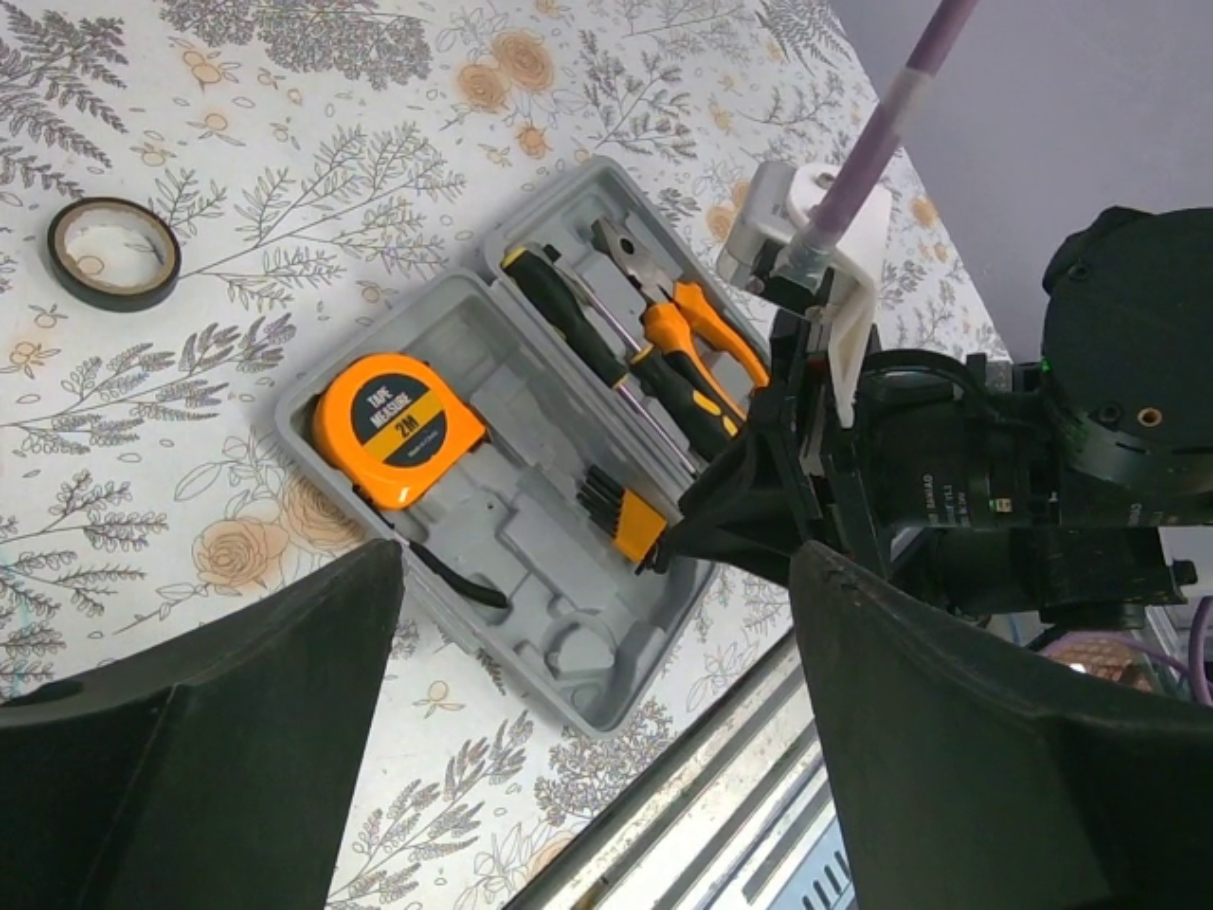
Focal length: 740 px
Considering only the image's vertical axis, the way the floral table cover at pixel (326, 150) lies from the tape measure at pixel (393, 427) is up.
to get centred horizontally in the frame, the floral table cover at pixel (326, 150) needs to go right.
